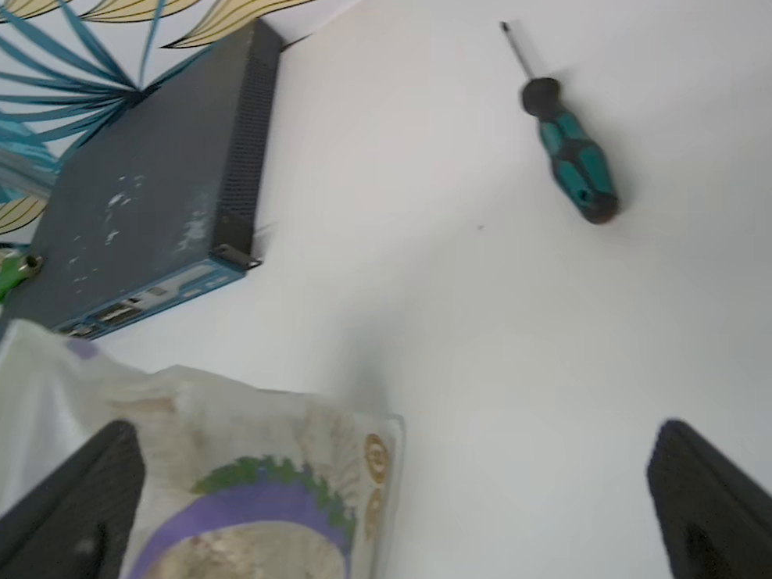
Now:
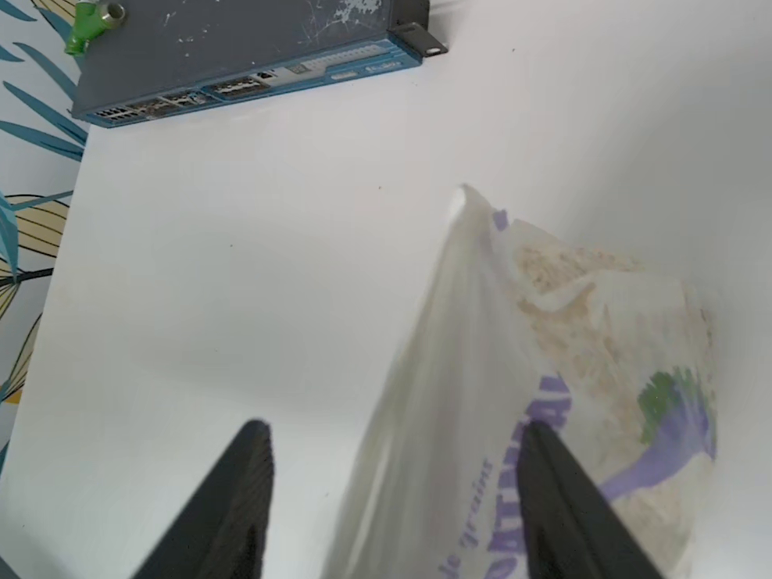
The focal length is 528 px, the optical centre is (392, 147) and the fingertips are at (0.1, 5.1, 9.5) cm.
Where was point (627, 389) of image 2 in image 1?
[205, 465]
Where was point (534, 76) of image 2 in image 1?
[312, 274]
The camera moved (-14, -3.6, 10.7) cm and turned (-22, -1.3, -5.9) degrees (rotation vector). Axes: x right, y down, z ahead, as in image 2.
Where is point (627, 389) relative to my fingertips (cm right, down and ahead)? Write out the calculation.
Same point in image 1: (205, 465)
Lens distortion: small
Without the rotation = (205, 465) rotated by (22, 1.3, 5.9) degrees = (223, 214)
Shift in x = 223 - 627 = -404 px
Pixels from centre = 223 - 392 = -169 px
Depth = (focal length * move right - pixels from centre * move ahead) / shift = (528 * (-14) - (-169) * 10.7) / (-404) = (-7392 - (-1808.3)) / (-404) = -5583.7 / (-404) = 13.8 cm
Right of the camera: about 6.2 cm
Down from the camera: about 5.9 cm
Offset = (right, down, depth) - fingertips = (6.2, 5.9, 13.8) - (0.1, 5.1, 9.5) = (6.1, 0.8, 4.3) cm
Between the fingers? no
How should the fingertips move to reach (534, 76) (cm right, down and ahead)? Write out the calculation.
Same point in image 1: (312, 274)
Lens distortion: small
Without the rotation = (312, 274) rotated by (22, 1.3, 5.9) degrees = (323, 60)
Shift in x = 323 - 534 = -211 px
Pixels from centre = 323 - 392 = -69 px
Depth = (focal length * move right - pixels from centre * move ahead) / shift = (528 * (-14) - (-69) * 10.7) / (-211) = (-7392 - (-738.3)) / (-211) = -6653.7 / (-211) = 31.5 cm
Right of the camera: about 8.5 cm
Down from the camera: about -4.0 cm
Offset = (right, down, depth) - fingertips = (8.5, -4.0, 31.5) - (0.1, 5.1, 9.5) = (8.4, -9.1, 22.0) cm
Between the fingers? no
